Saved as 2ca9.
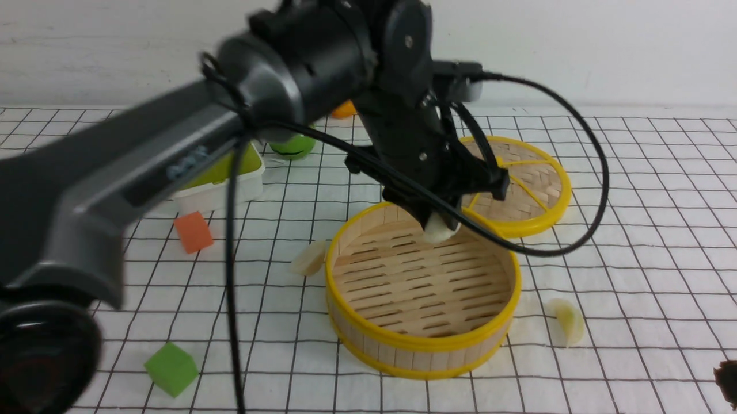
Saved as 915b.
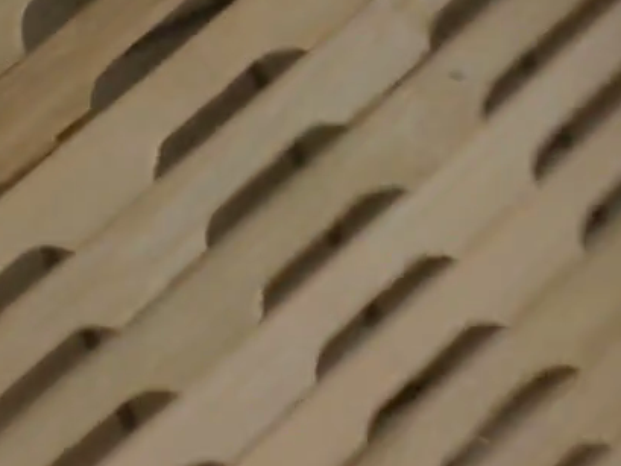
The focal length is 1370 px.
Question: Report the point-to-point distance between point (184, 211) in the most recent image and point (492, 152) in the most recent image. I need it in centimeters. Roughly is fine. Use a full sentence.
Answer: The direct distance between point (184, 211) in the most recent image and point (492, 152) in the most recent image works out to 6cm.

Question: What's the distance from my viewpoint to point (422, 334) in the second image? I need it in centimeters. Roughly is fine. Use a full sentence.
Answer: Point (422, 334) in the second image has a depth from the camera of 25cm.

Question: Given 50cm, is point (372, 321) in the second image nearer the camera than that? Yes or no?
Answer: Yes

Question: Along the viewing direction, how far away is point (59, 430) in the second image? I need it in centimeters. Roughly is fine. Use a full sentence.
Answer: The distance between the camera and point (59, 430) in the second image comes out to 24cm.

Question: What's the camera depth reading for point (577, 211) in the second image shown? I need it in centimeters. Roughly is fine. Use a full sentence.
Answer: The range from the camera to point (577, 211) in the second image shown is 26cm.

